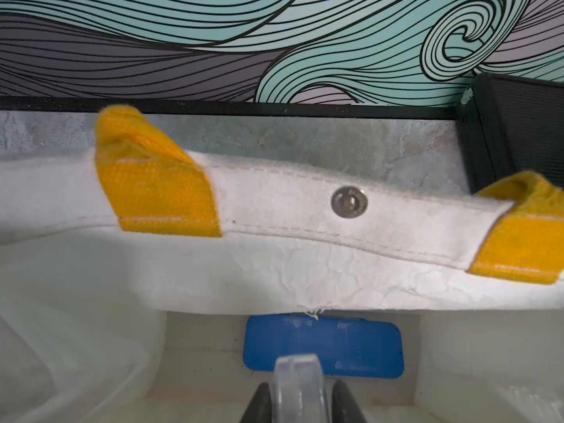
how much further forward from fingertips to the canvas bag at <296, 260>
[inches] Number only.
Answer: 1.4
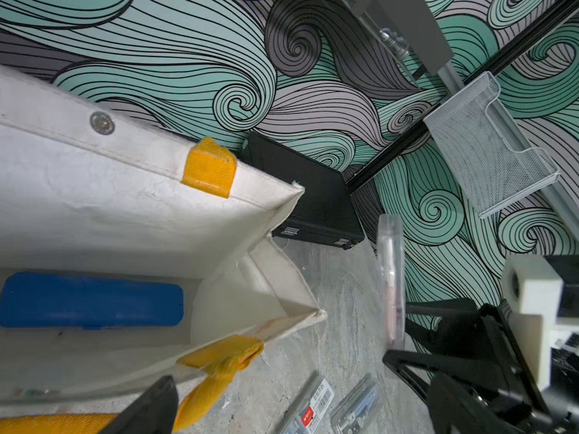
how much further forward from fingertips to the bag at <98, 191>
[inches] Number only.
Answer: 4.4
